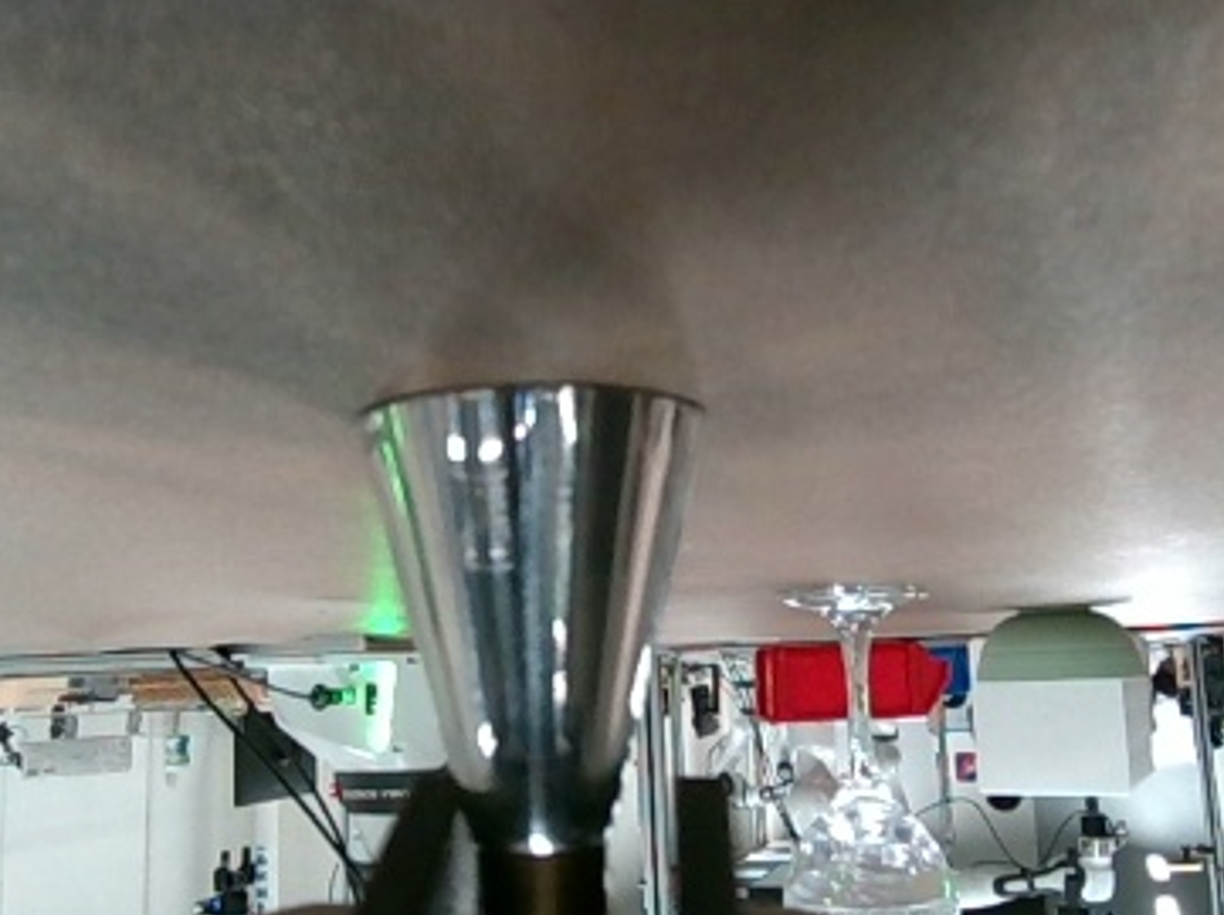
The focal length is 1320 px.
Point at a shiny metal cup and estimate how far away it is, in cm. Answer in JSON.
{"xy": [530, 496], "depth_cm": 13.4}
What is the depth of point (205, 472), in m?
0.179
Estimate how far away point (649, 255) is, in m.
0.094
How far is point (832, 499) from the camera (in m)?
0.245
